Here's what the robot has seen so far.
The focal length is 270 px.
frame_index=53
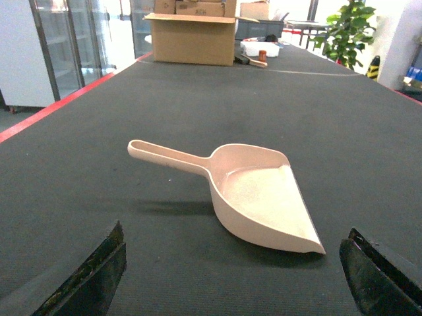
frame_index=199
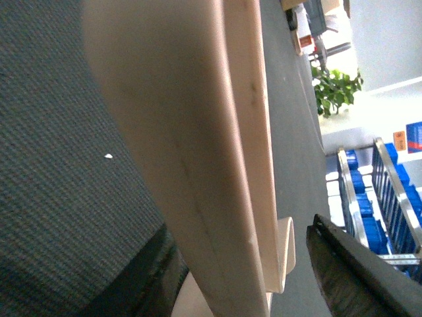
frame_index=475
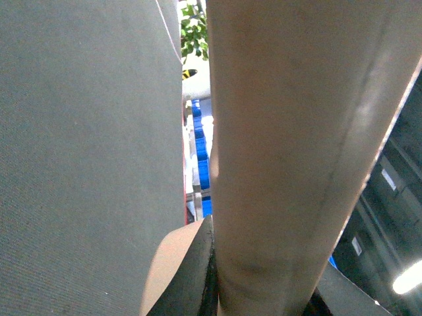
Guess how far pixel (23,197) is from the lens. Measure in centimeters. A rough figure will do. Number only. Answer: 25
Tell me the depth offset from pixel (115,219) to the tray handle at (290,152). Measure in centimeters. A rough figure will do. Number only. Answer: -34
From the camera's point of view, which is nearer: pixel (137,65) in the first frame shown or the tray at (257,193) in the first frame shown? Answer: tray at (257,193) in the first frame shown
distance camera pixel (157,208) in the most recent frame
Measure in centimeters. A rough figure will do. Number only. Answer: 58
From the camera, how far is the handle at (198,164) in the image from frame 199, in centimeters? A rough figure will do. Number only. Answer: 5
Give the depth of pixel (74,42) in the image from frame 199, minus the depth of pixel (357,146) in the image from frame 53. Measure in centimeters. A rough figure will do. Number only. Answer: -54
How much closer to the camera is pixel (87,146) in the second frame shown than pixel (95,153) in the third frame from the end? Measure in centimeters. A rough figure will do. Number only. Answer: 44
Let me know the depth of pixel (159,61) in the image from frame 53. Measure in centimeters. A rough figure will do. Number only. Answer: 155
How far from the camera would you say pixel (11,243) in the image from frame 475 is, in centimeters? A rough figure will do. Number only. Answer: 23
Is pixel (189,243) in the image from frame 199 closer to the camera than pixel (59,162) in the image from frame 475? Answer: yes
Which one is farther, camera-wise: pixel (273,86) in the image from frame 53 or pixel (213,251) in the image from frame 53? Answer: pixel (273,86) in the image from frame 53
